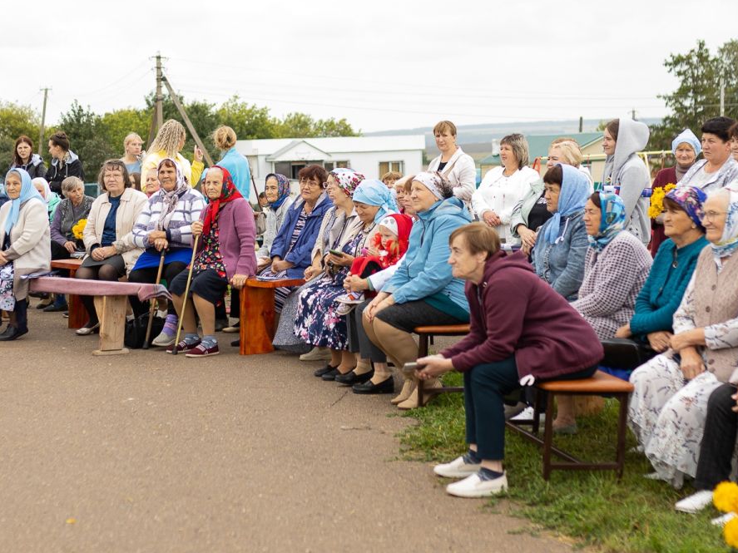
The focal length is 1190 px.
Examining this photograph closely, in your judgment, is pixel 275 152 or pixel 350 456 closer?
pixel 350 456

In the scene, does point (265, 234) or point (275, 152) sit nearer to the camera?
point (265, 234)

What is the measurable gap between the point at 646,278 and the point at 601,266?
434 mm

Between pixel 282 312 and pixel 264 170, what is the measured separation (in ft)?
166

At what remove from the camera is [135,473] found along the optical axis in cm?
637

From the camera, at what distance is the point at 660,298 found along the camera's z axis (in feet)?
22.6

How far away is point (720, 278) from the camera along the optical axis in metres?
6.24

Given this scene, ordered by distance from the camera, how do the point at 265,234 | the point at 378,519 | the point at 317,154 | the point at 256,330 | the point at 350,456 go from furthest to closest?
1. the point at 317,154
2. the point at 265,234
3. the point at 256,330
4. the point at 350,456
5. the point at 378,519

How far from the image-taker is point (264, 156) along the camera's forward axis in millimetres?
61214

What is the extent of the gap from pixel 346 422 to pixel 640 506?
2482mm

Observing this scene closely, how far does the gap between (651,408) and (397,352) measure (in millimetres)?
2442

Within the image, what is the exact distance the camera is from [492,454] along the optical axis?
614cm

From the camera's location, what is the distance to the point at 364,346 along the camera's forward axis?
890 cm

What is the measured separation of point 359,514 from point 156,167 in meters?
6.58

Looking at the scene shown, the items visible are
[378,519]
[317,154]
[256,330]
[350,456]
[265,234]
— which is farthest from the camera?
[317,154]

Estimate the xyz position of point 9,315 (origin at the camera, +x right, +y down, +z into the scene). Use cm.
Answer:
(-352, 38, 1162)

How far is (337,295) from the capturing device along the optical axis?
9467mm

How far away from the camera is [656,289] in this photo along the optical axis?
22.6 ft

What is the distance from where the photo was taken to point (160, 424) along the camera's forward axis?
7589mm

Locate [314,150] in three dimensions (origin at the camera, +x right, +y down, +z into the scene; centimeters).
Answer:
(-279, -650, 6097)

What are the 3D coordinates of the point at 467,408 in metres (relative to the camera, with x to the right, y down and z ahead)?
(0.51, 0.69, 6.26)

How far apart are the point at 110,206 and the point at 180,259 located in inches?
58.3
